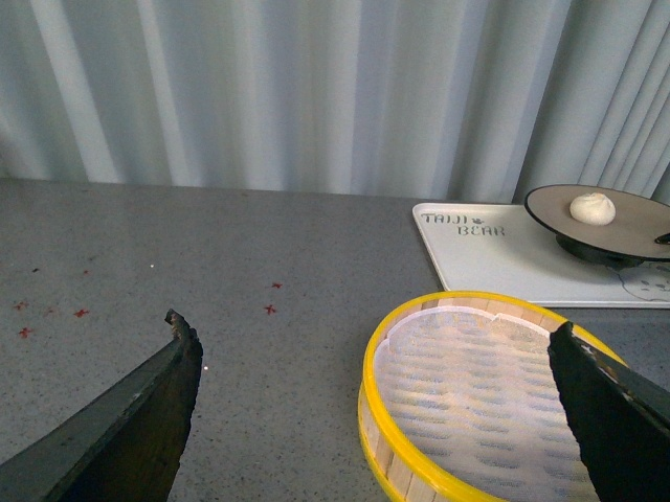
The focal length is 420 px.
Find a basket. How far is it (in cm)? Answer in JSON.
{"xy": [405, 471], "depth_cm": 25.8}
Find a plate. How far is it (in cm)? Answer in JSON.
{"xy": [620, 245], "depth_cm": 56.9}
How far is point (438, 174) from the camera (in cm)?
74.3
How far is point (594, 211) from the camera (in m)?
0.601
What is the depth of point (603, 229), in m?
0.607
